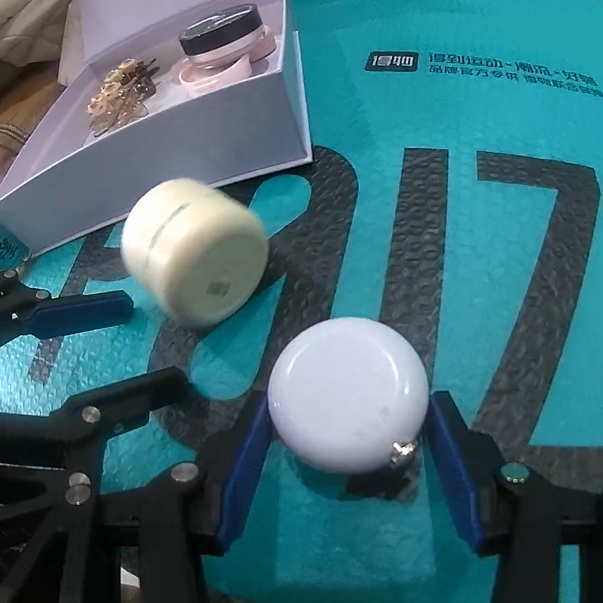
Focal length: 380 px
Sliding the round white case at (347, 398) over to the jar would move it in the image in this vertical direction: up.
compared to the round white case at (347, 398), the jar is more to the left in this shot.
